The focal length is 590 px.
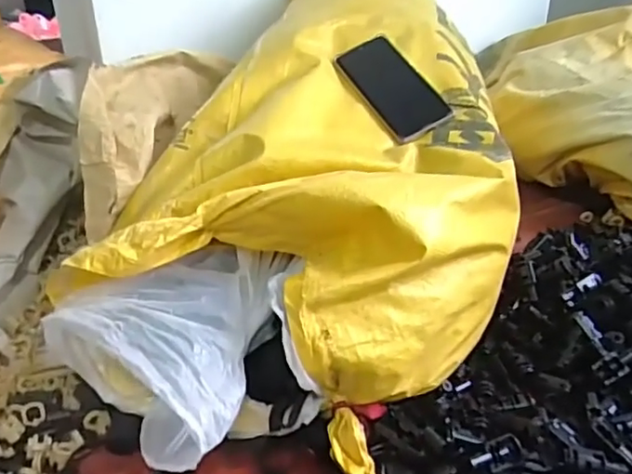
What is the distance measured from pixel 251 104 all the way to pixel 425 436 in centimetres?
40.8

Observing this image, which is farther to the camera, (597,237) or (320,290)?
(597,237)

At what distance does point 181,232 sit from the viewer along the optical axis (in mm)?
531

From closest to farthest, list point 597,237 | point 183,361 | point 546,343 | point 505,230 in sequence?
point 183,361
point 505,230
point 546,343
point 597,237

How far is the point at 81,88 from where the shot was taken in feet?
2.204

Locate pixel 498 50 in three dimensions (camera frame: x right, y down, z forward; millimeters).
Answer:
(390, -398, 1274)

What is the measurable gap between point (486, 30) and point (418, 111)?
83.6 centimetres

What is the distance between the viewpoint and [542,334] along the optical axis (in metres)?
0.677

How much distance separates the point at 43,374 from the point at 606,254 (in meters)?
0.683

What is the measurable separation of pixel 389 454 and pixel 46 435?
33.7cm

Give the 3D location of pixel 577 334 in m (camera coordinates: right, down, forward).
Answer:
(0.286, 0.106, 0.652)

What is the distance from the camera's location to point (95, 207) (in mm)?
642

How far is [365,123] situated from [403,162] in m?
0.085

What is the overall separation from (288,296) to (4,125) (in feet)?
1.494

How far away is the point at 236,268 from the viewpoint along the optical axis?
599 mm

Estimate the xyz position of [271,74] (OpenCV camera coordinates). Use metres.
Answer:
(-0.053, -0.195, 0.712)

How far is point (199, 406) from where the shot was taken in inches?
18.34

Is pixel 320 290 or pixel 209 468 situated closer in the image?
pixel 320 290

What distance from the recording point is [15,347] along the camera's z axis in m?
0.665

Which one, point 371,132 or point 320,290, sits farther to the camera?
point 371,132

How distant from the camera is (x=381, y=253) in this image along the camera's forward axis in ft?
1.712

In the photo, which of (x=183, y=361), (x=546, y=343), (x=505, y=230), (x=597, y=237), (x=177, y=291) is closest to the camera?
(x=183, y=361)

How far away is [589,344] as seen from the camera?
64.6cm
